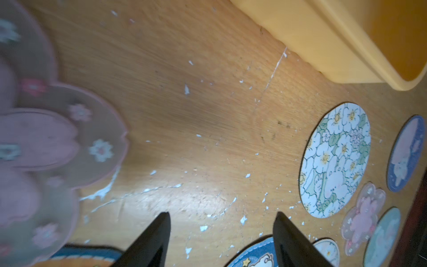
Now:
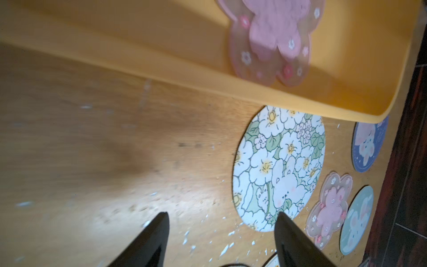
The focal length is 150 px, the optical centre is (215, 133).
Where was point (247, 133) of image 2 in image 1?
[319, 126]
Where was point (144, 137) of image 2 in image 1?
[262, 110]
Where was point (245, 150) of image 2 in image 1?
[315, 139]
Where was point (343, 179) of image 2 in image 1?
[378, 192]
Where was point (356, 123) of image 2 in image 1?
[395, 143]
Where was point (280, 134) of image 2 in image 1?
[339, 134]
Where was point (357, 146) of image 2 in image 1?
[393, 165]
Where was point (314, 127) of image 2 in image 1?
[363, 136]
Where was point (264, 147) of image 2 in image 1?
[327, 141]
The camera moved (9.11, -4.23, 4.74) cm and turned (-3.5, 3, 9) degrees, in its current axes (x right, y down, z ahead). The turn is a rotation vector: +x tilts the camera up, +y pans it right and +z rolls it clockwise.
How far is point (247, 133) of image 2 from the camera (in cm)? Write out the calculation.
Same point in image 1: (319, 126)
Lens distortion: small
Corrected for the turn = (319, 126) rotated by (3.5, -3, -9) degrees = (306, 102)
Parallax in x = 306 − 247 = 59 px
Pixels from centre = 306 − 215 = 91 px
Depth = (focal length × move right − pixels from centre × move ahead) ÷ parallax = (150 × 9.11 − 91 × 4.74) ÷ 59 = (1366.5 − 431.34) ÷ 59 = 935.16 ÷ 59 = 15.9 cm
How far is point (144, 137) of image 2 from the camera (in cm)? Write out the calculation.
Same point in image 1: (262, 110)
Lens distortion: small
Corrected for the turn = (262, 110) rotated by (3.5, -3, -9) degrees = (249, 94)
Parallax in x = 249 − 144 = 105 px
Pixels from centre = 249 − 215 = 34 px
Depth = (focal length × move right − pixels from centre × move ahead) ÷ parallax = (150 × 9.11 − 34 × 4.74) ÷ 105 = (1366.5 − 161.16) ÷ 105 = 1205.34 ÷ 105 = 11.5 cm
